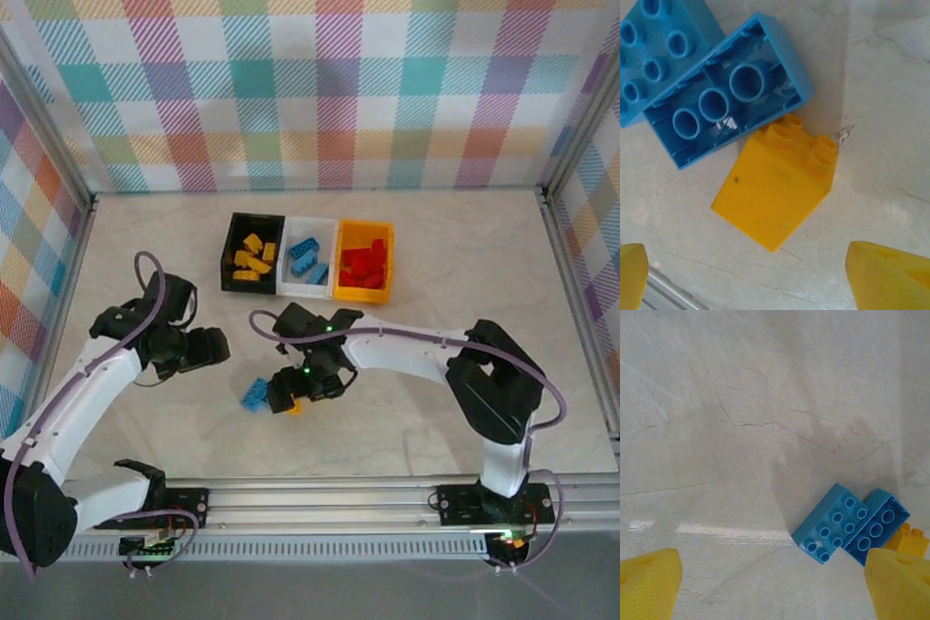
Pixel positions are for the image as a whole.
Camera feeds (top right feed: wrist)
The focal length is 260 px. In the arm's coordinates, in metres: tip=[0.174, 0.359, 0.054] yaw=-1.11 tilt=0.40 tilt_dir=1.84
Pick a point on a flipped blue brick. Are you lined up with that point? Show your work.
Flipped blue brick: pixel (728, 99)
Where the gripper would land: (755, 238)
Error right in the picture ≈ -0.013 m
Error up in the picture ≈ 0.052 m
Picture right, in the arm's axes = (cos(yaw), sin(yaw)) = (cos(-1.11), sin(-1.11)) = (0.445, -0.896)
Picture up, in the arm's axes = (-sin(yaw), cos(yaw)) = (0.896, 0.445)
Move = error right × picture right + error up × picture up = -0.013 × (0.445, -0.896) + 0.052 × (0.896, 0.445) = (0.041, 0.035) m
Target = tip + move = (0.174, 0.359) + (0.041, 0.035) = (0.215, 0.394) m
Length of the move = √(0.041² + 0.035²) = 0.054 m
Lined up (within 0.02 m)? 0.054 ≥ 0.02, so no
